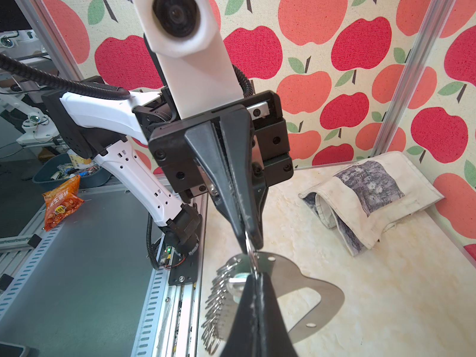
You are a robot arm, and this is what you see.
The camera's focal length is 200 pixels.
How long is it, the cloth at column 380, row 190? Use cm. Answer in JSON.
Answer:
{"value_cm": 34.7}
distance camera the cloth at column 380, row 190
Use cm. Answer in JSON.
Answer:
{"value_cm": 61.5}
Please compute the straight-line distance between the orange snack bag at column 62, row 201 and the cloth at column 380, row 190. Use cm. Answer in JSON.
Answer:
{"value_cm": 101.6}
